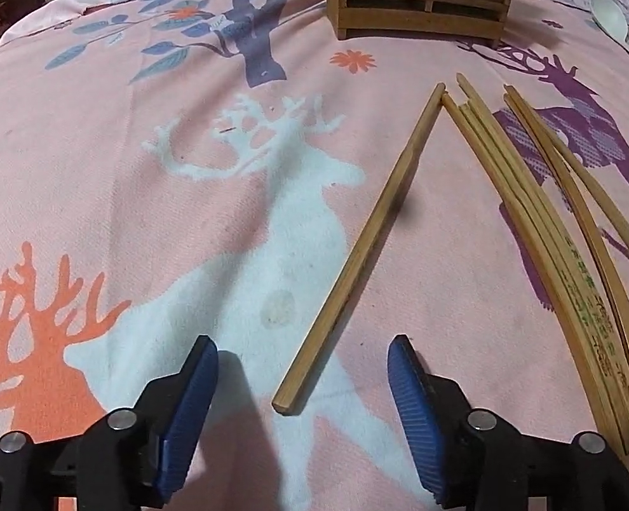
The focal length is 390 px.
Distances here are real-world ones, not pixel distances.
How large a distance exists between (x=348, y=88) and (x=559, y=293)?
0.159 metres

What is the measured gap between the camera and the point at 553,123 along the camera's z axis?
0.685 feet

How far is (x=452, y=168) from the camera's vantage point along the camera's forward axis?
17.8cm

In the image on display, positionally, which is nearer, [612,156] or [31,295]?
[31,295]

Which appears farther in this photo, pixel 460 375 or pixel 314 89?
pixel 314 89

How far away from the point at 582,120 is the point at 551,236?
0.427 ft

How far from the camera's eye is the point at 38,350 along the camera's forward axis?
0.389 feet

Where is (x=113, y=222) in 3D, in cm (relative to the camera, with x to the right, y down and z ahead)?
(-8.7, -1.4, 15.3)

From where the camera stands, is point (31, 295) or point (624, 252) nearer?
point (31, 295)

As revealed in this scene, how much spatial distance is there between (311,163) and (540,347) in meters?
0.126

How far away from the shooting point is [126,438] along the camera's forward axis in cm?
6.9

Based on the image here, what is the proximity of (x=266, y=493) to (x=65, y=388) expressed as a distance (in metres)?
0.078

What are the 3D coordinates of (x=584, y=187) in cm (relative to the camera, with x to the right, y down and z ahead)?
(15.1, -3.7, 17.8)

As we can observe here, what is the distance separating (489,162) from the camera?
17.9 cm

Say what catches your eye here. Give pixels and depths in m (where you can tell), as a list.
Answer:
- white spoon (610,14)
- pink deer-print cloth (47,145): 0.184 m

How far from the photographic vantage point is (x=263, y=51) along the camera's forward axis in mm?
235

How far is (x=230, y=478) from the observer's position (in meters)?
0.102

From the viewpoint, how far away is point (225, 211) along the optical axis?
15.8cm
